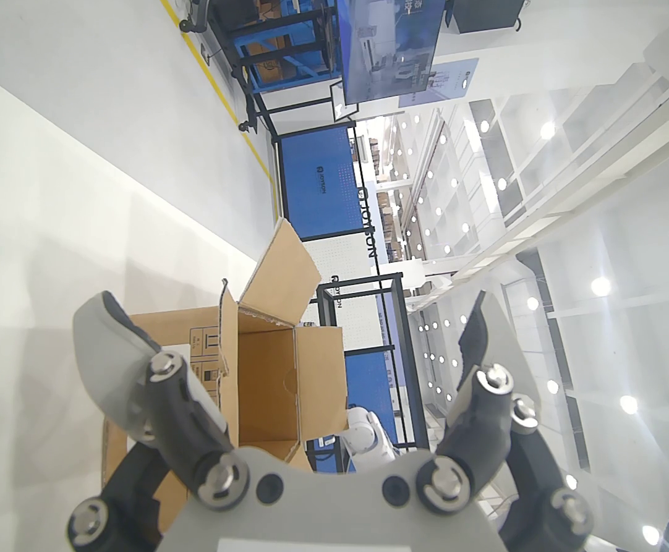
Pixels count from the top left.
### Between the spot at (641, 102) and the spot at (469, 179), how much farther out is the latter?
7.3 ft.

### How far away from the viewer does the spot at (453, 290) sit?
21.9 ft.

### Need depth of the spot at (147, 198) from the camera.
1.5 ft.

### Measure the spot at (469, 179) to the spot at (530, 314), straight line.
8.9 ft.

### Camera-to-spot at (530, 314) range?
17.3 ft.

